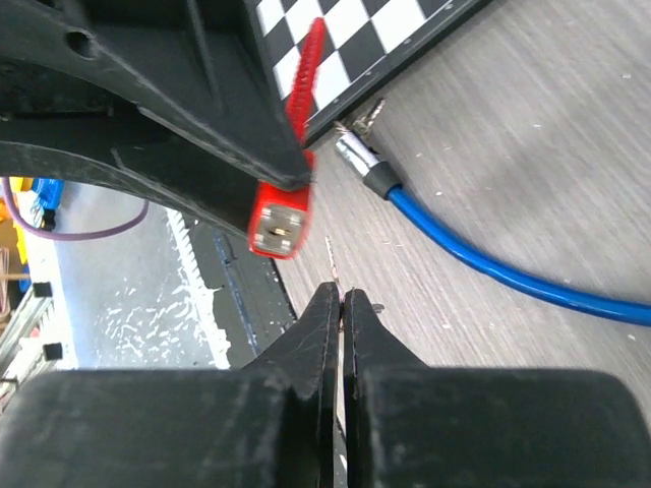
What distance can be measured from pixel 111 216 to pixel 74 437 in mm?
683

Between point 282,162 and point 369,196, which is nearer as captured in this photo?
point 282,162

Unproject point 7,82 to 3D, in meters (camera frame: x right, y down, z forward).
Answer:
(-0.115, -0.058, 0.165)

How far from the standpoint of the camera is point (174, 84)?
0.501 feet

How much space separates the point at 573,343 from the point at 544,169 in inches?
4.24

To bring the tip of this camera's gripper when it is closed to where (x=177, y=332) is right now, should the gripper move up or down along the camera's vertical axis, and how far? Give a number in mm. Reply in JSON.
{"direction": "down", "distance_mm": 87}

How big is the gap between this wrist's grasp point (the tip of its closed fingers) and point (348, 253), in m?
0.218

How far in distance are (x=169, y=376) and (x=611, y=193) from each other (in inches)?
10.85

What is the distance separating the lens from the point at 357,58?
0.342 m

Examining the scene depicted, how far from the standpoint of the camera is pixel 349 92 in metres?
0.346

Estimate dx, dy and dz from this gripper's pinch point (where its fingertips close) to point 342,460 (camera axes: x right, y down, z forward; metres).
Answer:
(-0.003, 0.028, -0.058)

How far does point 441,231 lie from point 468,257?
2.7 cm

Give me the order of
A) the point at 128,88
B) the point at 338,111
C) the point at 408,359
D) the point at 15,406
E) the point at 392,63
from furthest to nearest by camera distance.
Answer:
the point at 338,111 → the point at 392,63 → the point at 128,88 → the point at 408,359 → the point at 15,406

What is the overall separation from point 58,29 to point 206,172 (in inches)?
2.77

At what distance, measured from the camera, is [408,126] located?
0.334 meters

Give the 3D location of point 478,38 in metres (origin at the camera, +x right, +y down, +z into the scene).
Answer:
(0.107, -0.144, 0.299)

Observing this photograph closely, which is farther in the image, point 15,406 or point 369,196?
point 369,196

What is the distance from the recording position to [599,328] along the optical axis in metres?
0.243

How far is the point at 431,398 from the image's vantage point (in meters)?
0.033

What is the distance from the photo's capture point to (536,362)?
26.6 cm

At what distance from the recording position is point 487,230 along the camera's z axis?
11.41 inches

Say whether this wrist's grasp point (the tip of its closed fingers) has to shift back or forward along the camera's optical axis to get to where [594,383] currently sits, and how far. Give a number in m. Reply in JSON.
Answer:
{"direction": "back", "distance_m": 0.116}

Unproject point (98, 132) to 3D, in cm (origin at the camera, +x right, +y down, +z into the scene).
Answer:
(-9.2, -4.5, 18.4)

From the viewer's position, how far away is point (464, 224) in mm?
301

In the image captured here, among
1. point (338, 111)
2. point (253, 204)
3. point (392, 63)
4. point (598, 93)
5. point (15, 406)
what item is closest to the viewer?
point (15, 406)

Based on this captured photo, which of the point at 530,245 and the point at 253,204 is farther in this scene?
the point at 530,245

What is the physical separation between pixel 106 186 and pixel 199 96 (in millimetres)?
64
